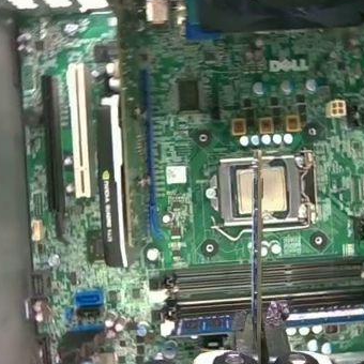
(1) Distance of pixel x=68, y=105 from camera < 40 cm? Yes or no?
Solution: yes
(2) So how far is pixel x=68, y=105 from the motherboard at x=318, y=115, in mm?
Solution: 170 mm
